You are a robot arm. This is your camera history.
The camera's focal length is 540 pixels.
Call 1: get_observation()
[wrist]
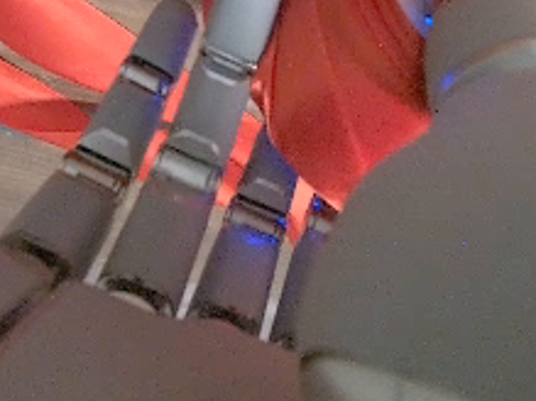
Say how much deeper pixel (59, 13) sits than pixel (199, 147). approx. 10.8 cm
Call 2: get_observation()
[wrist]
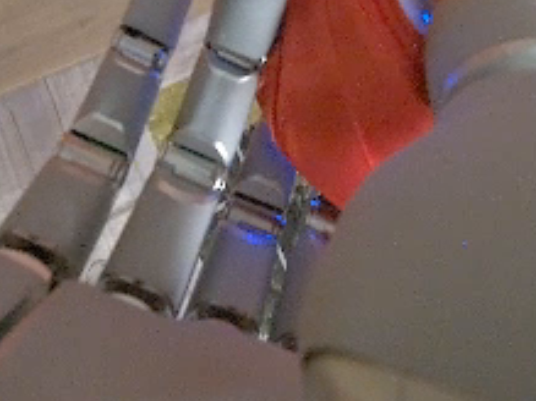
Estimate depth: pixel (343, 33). approx. 10.6 cm
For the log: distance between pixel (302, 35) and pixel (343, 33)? approx. 1.2 cm
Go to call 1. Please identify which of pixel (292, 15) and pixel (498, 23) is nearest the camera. pixel (498, 23)
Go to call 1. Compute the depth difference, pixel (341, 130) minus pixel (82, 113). approx. -17.9 cm
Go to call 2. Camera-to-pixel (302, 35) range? approx. 11.5 cm
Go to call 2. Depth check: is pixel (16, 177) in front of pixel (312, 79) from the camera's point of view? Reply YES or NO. NO
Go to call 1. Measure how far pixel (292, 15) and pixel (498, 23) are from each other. approx. 4.3 cm
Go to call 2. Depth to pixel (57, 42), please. approx. 47.0 cm
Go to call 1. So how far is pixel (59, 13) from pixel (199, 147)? approx. 14.3 cm
